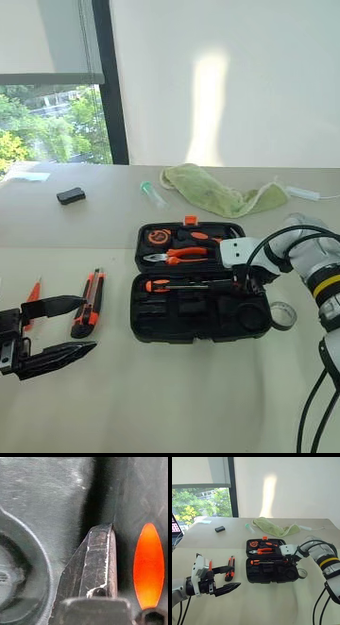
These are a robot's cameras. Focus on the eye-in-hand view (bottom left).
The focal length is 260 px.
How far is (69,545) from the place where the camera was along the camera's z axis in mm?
97

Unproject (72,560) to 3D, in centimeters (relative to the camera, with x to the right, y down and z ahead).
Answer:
(-0.3, 0.5, 7.3)

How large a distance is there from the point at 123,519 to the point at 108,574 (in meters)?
0.03

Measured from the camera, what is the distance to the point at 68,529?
0.315 ft

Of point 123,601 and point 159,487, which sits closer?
point 123,601

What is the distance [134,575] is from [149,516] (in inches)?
0.82

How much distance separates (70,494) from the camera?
0.09m

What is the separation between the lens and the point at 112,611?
5.0cm

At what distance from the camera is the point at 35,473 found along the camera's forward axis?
0.305 ft

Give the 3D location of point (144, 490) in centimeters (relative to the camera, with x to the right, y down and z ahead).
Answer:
(2.0, -1.7, 8.1)

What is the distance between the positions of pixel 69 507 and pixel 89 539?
19 millimetres

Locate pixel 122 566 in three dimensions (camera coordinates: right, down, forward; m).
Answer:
(0.013, 0.009, 0.087)

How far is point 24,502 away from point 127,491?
3.7 cm

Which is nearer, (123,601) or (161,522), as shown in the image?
(123,601)

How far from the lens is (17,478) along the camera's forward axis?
9.3 cm

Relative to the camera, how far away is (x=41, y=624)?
101mm

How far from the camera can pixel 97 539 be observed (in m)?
0.08

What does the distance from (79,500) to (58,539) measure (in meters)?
0.02

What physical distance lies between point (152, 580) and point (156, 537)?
15 mm

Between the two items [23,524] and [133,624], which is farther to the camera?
[23,524]

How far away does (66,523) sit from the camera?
9.6cm
